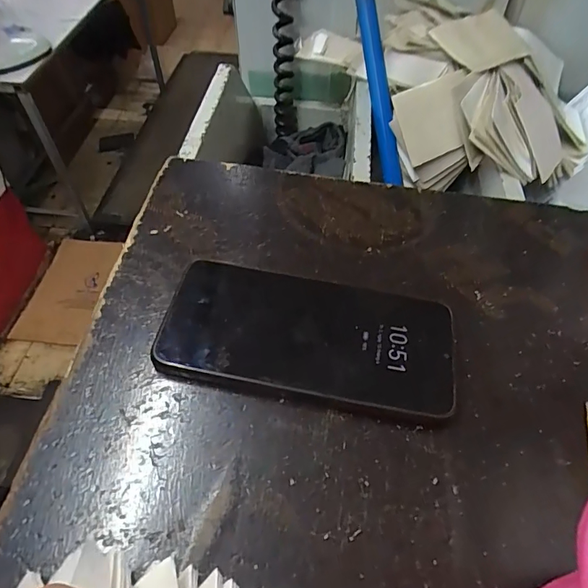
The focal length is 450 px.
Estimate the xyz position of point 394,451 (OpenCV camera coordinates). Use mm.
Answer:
(50, 78, 223)

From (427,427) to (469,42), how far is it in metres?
0.378

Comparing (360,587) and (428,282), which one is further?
(428,282)

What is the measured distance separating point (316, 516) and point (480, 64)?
0.411m

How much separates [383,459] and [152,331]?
14.4 centimetres

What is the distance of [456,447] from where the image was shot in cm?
22.6

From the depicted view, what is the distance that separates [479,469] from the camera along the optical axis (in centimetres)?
22.1

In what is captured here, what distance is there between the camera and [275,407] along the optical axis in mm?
234

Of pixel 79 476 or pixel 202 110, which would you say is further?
pixel 202 110

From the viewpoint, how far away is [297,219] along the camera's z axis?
0.313 metres

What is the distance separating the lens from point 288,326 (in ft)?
0.819

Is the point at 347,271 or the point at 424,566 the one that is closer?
the point at 424,566

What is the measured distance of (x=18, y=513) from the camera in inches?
7.79

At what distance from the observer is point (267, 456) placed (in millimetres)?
218

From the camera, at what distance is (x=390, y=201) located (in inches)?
13.03

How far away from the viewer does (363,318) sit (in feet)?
0.832

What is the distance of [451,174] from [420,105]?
0.079 m

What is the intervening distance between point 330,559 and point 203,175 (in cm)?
26.5

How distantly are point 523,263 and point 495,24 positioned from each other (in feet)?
0.897

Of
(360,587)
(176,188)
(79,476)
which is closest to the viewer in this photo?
(360,587)

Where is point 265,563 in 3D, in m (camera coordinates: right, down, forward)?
(-0.012, 0.116, 0.192)

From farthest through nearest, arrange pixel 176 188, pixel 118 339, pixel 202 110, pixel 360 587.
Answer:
pixel 202 110, pixel 176 188, pixel 118 339, pixel 360 587

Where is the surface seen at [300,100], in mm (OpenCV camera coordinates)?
(8, -260, 597)
